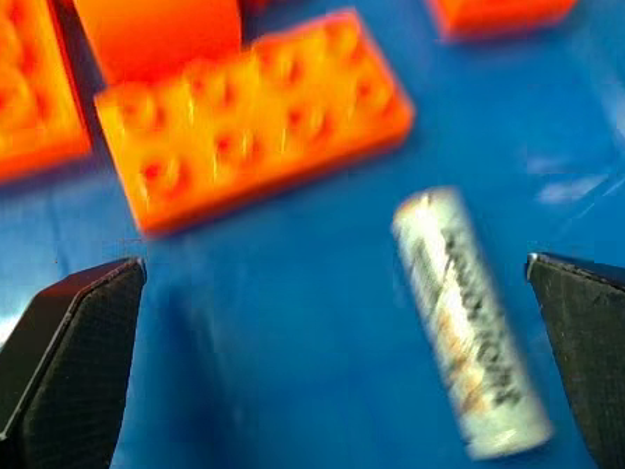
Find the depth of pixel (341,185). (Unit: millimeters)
around 124 mm

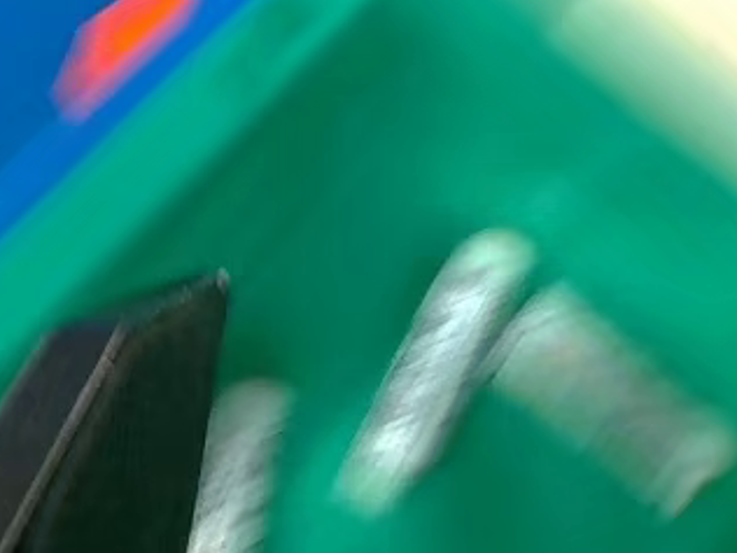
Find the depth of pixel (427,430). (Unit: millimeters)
around 177 mm

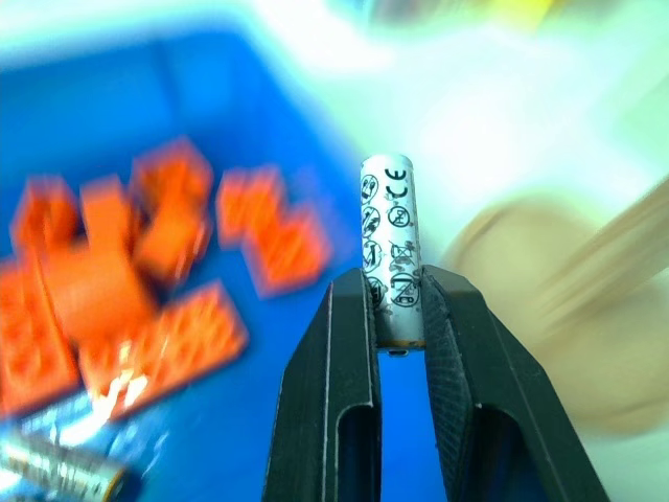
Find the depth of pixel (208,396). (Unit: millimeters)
around 174 mm

